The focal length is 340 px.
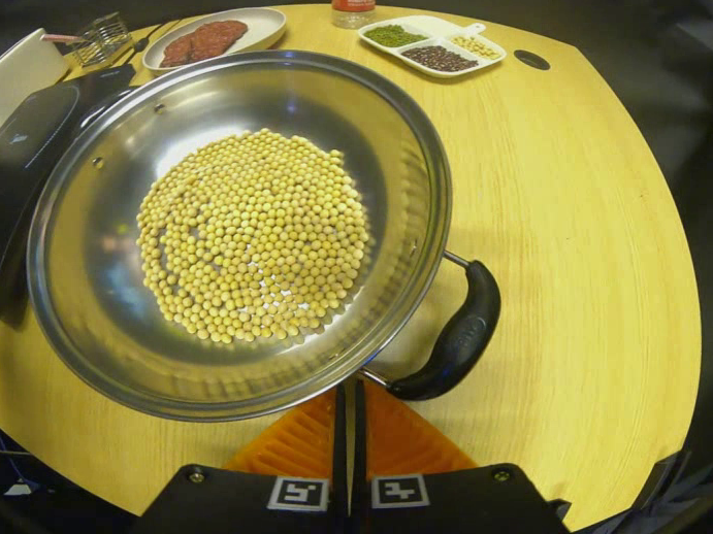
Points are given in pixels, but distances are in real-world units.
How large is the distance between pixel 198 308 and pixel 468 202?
8.23 inches

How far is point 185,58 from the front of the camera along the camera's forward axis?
29.9cm

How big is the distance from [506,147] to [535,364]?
21.0 cm

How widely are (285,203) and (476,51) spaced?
1.147ft

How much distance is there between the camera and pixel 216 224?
20.8cm

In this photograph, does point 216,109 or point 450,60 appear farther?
point 450,60

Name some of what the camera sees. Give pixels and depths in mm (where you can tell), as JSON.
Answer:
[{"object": "wide stainless-steel pot", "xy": [96, 214], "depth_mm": 194}, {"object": "round light-wood table", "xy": [590, 214], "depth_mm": 236}, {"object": "small wire rack", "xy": [100, 38]}]

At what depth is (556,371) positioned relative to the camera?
0.187 m

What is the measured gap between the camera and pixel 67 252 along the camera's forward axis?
17.1 cm

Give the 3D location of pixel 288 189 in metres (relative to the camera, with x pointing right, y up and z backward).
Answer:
(-0.047, 0.061, -0.218)

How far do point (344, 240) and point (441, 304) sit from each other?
0.077m

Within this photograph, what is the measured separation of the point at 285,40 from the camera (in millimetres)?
346

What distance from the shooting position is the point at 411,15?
0.352m

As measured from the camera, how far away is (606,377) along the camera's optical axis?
0.597ft

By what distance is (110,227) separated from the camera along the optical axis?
0.200m

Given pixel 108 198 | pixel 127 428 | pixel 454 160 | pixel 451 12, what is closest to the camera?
pixel 127 428

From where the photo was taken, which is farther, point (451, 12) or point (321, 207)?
point (451, 12)

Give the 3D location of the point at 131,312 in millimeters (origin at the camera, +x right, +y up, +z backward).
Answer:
(-146, -36, -178)
